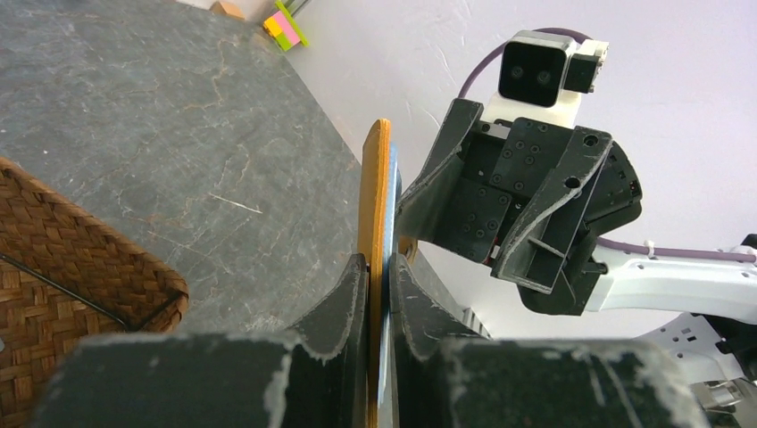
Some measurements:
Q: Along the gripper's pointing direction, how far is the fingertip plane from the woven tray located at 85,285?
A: Looking down the gripper's axis, the fingertips are behind the woven tray located at 85,285 by 4.5 centimeters.
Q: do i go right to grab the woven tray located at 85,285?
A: No
